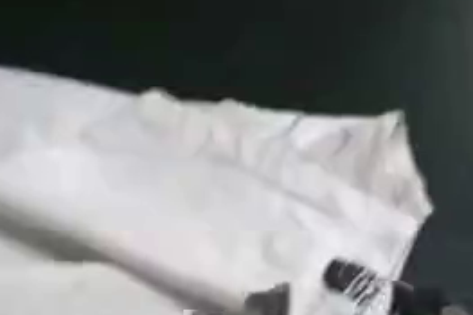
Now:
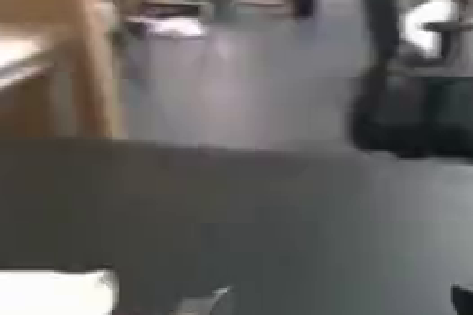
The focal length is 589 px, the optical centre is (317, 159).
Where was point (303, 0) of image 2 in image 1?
out of view
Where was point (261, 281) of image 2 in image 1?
[291, 85]
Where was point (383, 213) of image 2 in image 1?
[437, 32]
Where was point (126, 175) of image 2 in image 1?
out of view
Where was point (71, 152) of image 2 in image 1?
out of view
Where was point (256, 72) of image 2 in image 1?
out of view
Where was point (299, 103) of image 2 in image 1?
out of view
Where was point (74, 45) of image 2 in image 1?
out of view
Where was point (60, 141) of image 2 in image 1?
out of view
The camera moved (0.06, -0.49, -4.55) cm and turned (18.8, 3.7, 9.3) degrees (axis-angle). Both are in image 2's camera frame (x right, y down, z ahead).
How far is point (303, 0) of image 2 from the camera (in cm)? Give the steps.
In image 1: out of view, so can't triangulate
Depth ≈ 556.6 cm
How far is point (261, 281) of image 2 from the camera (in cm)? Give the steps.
In image 1: (291, 85)
Lens distortion: small
Corrected for the turn = (291, 85) rotated by (-18.8, -3.7, -9.3) degrees = (256, 288)
Disparity in y = 288 - 281 = 7 px, too small to triangulate
Depth ≈ 43.9 cm
